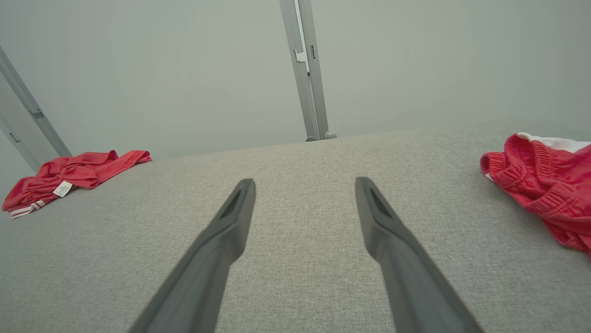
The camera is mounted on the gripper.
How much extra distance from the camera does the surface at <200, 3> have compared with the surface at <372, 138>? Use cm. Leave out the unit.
20.8
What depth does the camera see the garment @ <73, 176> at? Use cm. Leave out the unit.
49.9
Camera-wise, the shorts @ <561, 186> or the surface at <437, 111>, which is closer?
shorts @ <561, 186>
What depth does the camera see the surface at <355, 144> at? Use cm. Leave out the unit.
43.0
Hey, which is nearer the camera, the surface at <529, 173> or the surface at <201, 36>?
surface at <529, 173>
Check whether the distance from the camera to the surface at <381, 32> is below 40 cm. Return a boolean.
False
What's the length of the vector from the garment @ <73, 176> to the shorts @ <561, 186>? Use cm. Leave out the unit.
74.2
